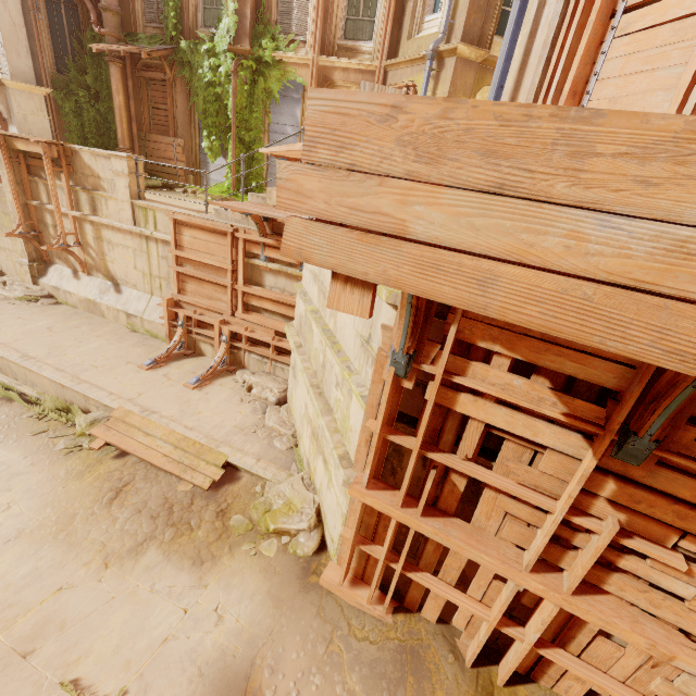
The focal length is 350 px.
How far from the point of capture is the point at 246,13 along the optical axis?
11.0 metres

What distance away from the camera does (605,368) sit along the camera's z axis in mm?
2312

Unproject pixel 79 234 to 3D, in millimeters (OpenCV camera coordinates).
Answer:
(-7890, -3345, 10242)

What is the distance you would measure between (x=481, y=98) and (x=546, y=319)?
11105 millimetres

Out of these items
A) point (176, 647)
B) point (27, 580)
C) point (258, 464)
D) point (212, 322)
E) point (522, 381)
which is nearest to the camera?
point (522, 381)

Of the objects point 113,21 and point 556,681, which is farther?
point 113,21

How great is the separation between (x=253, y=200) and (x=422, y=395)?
648cm

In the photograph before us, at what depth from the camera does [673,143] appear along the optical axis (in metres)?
0.85

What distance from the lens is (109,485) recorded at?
5.95 meters

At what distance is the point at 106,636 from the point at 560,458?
17.0 feet

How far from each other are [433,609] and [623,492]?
2.64 m

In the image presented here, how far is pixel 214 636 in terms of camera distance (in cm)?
399

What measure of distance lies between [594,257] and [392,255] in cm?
61

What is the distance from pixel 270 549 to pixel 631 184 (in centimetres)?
558

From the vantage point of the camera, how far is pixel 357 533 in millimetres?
4004

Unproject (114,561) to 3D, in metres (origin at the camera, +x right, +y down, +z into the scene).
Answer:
(-3.19, 2.92, 4.76)

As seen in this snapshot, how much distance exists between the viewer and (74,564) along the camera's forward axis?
4695 millimetres

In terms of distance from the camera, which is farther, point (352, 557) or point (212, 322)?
point (212, 322)

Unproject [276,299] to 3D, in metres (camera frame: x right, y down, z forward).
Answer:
(-1.67, -1.13, 8.15)

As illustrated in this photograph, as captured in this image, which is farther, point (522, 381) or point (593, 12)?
point (593, 12)

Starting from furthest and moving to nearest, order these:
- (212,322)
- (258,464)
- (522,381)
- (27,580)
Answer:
(212,322), (258,464), (27,580), (522,381)

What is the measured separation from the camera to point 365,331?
3.85 meters

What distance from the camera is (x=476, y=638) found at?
367cm
